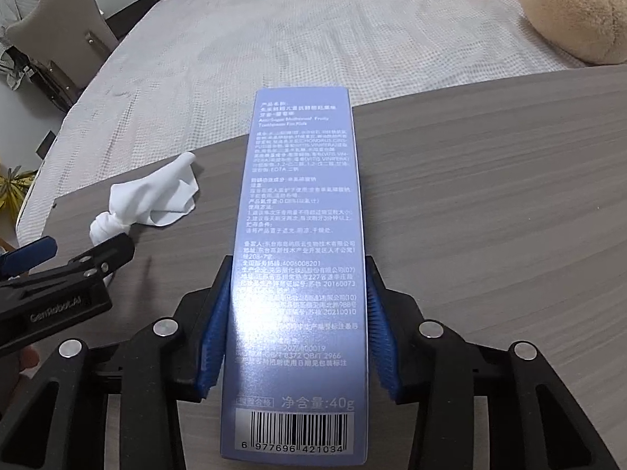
From the lens, the cloth is about 8 inches away.
The tall blue toothpaste box appears at a camera distance of 4 inches.
